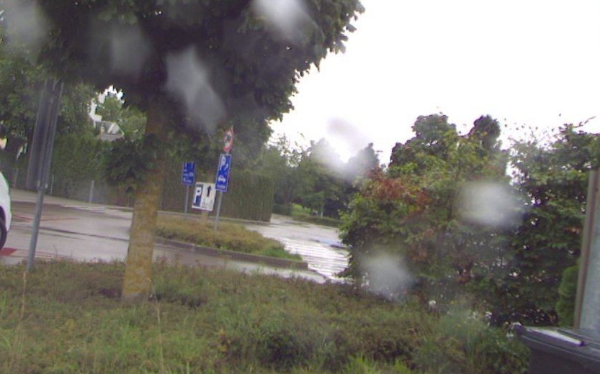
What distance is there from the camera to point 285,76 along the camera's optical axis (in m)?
5.64

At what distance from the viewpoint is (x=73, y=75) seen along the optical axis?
570cm

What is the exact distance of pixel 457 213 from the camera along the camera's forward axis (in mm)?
8747

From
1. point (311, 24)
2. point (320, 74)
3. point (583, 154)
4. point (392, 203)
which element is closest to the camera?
point (311, 24)

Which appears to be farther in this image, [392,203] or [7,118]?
[7,118]

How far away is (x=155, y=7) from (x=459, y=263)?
493 cm

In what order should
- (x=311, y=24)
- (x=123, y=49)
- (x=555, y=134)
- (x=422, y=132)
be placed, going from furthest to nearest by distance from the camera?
1. (x=422, y=132)
2. (x=555, y=134)
3. (x=123, y=49)
4. (x=311, y=24)

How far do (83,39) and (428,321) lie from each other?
4.08 m

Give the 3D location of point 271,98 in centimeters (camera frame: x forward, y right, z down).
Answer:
(592, -25, -71)

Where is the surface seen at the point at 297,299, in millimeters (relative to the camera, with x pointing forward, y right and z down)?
(7466, -44, 1129)

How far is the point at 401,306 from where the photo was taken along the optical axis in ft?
27.3

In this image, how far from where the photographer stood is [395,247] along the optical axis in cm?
884

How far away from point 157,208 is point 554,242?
13.2ft

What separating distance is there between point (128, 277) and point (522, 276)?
15.4 ft

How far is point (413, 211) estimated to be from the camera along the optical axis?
343 inches

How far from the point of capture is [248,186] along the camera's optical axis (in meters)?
42.8

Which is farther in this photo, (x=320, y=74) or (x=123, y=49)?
(x=320, y=74)

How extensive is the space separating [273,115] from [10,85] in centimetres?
2902

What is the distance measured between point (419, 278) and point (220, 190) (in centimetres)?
1017

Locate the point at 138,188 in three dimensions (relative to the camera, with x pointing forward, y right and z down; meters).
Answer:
(6.23, -1.45, 0.01)

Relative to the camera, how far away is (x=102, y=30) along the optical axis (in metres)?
5.15

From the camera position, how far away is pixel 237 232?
19.5 meters

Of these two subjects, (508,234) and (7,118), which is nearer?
(508,234)
